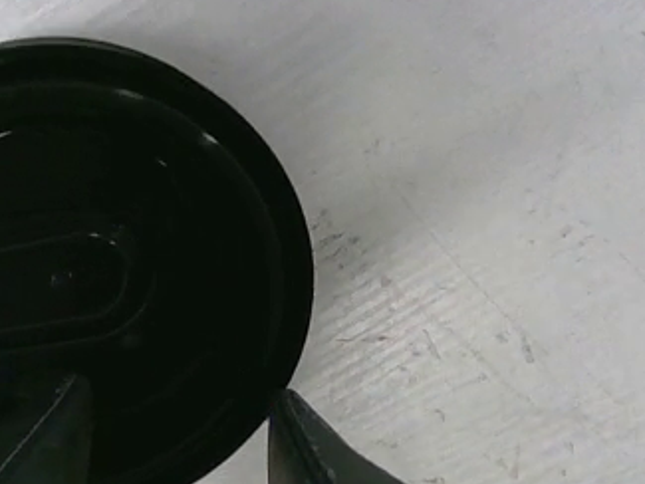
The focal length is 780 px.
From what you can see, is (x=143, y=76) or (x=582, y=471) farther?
(x=582, y=471)

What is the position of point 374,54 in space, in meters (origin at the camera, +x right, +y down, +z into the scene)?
(0.010, -0.037, 0.163)

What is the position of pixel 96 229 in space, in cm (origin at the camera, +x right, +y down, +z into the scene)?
(-4.2, -0.3, 14.3)

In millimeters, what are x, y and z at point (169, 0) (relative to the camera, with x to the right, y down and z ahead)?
(-30, -47, 155)

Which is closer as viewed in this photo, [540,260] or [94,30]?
[94,30]

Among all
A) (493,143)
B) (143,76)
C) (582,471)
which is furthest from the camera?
(582,471)

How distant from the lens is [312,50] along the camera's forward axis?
0.528ft

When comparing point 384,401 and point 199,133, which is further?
point 384,401

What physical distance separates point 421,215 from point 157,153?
0.059 meters

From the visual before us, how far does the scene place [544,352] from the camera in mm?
183

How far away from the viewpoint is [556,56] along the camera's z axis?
6.59 inches

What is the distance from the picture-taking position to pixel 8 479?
89 mm

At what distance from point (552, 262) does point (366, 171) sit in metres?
0.046

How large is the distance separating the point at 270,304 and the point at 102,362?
35 millimetres

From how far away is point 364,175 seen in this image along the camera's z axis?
16.8cm

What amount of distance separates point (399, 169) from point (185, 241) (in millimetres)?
50

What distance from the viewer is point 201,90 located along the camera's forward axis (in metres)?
0.144

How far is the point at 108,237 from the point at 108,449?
4.2cm

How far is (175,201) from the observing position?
145 mm

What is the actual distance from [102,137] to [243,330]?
0.045 m

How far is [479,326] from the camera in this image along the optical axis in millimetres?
180

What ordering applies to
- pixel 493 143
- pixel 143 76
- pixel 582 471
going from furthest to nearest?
pixel 582 471 > pixel 493 143 > pixel 143 76

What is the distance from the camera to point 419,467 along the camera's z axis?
0.187 meters
